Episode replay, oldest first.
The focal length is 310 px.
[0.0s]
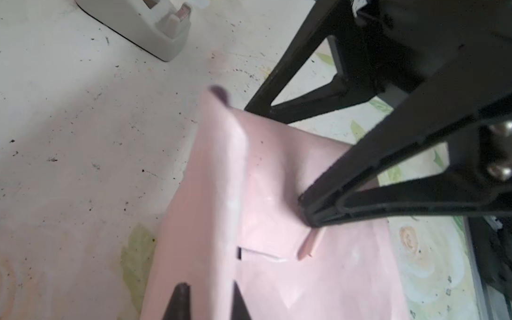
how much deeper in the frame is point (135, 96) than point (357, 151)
0.156 m.

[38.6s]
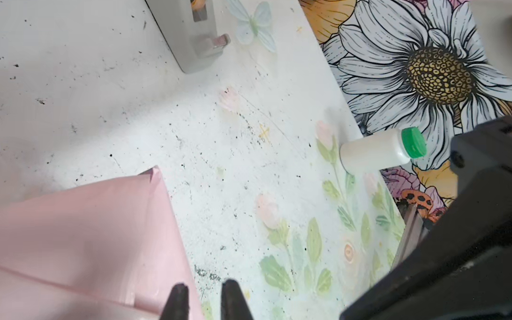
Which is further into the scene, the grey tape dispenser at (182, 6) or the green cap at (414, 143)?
The green cap.

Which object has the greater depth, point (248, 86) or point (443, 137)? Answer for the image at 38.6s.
Point (443, 137).

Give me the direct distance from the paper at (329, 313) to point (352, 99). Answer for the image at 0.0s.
0.113 m.

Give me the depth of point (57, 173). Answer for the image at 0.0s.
0.212 m.

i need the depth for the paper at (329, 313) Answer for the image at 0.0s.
0.125 m.

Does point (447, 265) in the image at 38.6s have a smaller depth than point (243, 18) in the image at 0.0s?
Yep.

